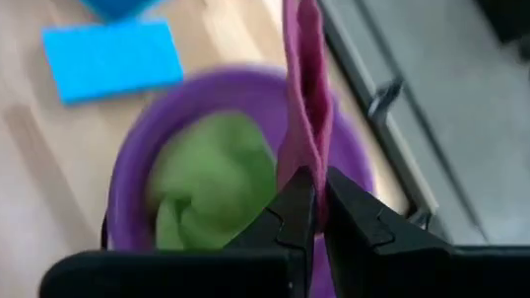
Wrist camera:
Is the breadth of the blue sponge at 117,58 smaller than 3 cm? no
depth from camera for the purple bowl at 241,88
Use cm. Leave out the unit. 22.4
